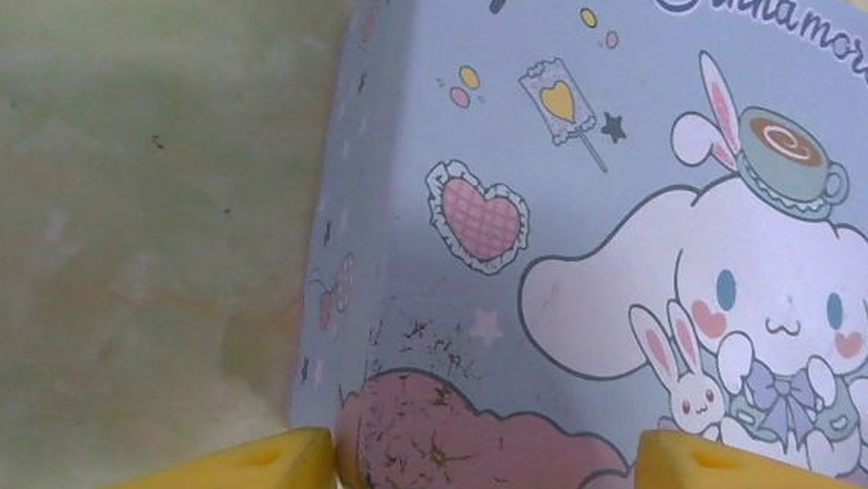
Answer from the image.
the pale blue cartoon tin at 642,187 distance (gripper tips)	5.2 cm
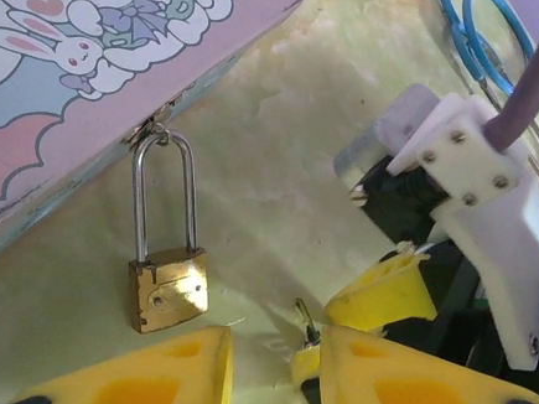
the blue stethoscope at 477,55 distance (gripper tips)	38.8 cm
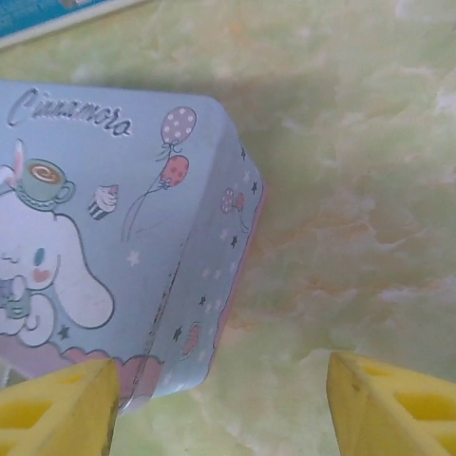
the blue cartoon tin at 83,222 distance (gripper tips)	9.5 cm
